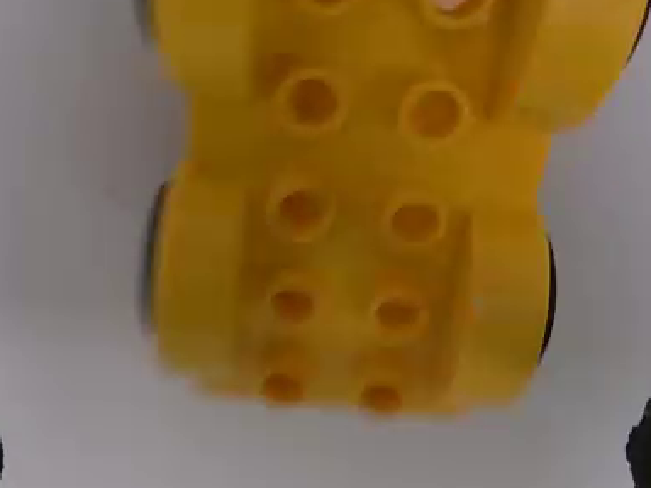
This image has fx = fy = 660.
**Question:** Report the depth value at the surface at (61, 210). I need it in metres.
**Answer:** Approximately 0.12 metres.

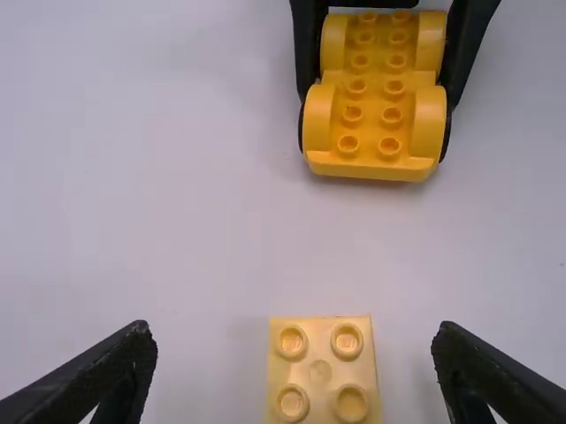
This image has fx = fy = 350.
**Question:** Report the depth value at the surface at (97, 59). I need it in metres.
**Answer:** Approximately 0.24 metres.

